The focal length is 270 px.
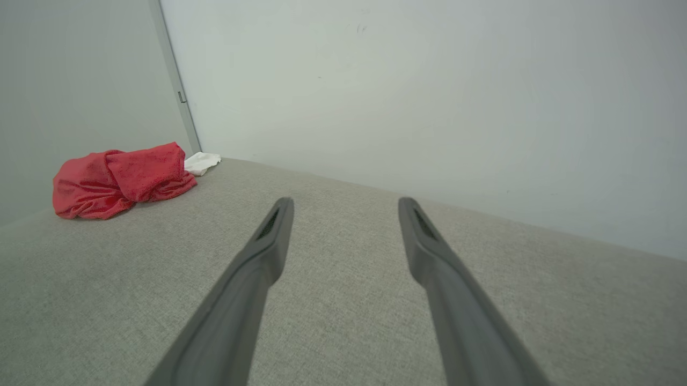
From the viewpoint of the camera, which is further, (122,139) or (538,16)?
(122,139)

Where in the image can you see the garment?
(120,179)

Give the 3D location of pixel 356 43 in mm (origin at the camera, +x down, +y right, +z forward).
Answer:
(-299, 28, 522)

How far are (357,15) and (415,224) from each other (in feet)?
1.780

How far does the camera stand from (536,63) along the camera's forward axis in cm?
39.5

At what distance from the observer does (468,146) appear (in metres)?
0.492

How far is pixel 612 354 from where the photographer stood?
0.568ft

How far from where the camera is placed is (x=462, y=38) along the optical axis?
1.416 feet

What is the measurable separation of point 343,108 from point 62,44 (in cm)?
70.5

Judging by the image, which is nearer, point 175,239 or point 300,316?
point 300,316

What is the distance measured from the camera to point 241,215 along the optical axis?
346 millimetres

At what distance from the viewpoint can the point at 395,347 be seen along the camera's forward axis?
18.5 centimetres

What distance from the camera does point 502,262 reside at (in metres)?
0.261

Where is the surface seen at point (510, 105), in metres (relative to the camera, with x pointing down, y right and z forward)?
(-0.144, 0.283, 0.434)

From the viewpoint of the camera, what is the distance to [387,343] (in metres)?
0.188

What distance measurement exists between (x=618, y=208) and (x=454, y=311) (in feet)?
1.799

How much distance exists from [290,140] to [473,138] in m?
0.455

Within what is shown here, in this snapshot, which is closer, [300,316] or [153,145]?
[300,316]
